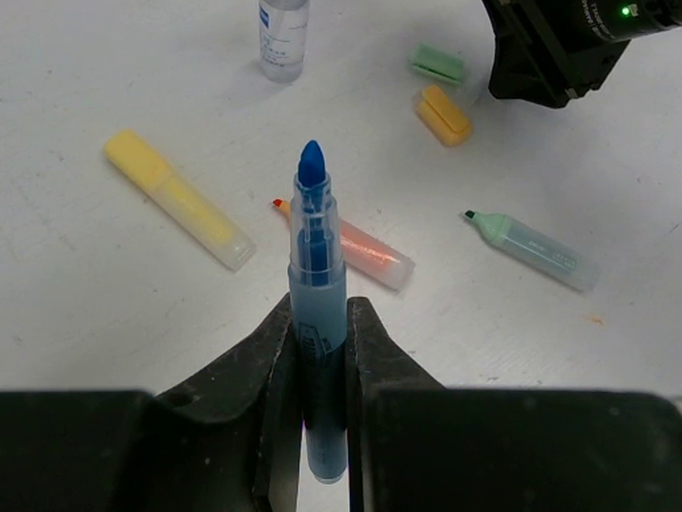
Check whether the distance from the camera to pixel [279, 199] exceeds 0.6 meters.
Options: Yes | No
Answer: No
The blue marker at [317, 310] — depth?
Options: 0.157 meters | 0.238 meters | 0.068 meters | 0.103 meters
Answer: 0.103 meters
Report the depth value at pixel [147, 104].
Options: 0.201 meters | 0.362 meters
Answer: 0.362 meters
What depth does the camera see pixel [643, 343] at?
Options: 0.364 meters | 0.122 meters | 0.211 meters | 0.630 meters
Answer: 0.364 meters
